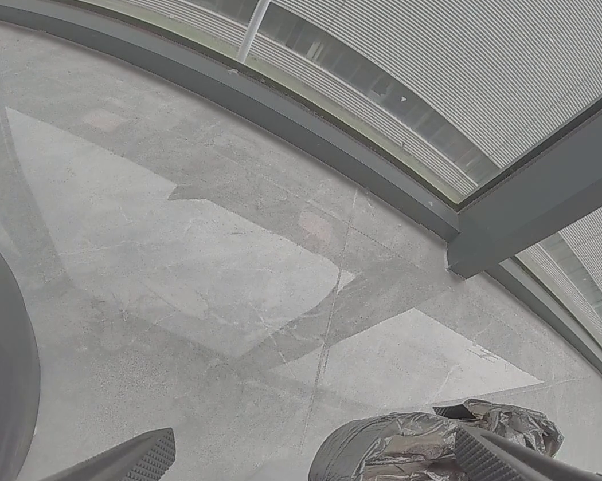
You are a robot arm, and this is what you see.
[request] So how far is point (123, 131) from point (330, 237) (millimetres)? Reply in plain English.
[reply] As the crow flies, point (123, 131) to point (330, 237) is 367 mm.
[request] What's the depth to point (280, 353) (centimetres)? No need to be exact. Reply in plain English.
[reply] In camera coordinates, point (280, 353) has a depth of 36 cm.
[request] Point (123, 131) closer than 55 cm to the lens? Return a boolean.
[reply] true
